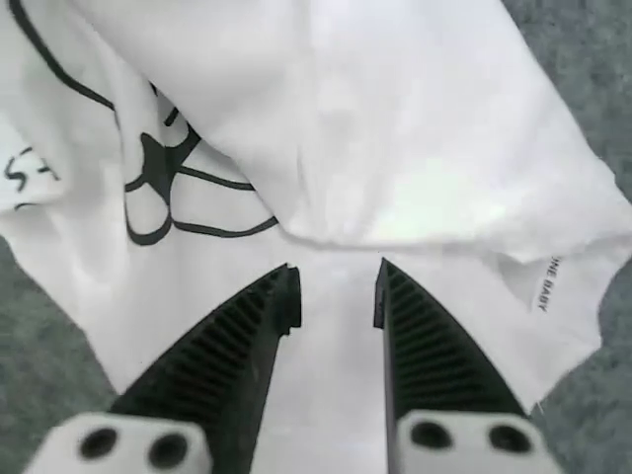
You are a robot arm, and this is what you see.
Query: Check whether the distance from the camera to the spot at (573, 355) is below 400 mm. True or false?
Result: True
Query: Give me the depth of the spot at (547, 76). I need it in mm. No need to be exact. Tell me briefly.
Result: 165 mm or so.
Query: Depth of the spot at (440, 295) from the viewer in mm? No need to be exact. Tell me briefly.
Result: 182 mm, roughly.
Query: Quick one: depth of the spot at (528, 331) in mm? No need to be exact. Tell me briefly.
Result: Depth: 187 mm.
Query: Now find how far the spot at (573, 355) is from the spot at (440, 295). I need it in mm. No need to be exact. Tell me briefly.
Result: About 63 mm apart.
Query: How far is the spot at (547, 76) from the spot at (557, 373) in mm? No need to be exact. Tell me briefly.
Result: The distance is about 121 mm.
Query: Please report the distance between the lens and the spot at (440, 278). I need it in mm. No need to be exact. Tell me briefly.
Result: The camera is 181 mm from the spot at (440, 278).
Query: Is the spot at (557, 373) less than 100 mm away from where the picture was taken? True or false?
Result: False
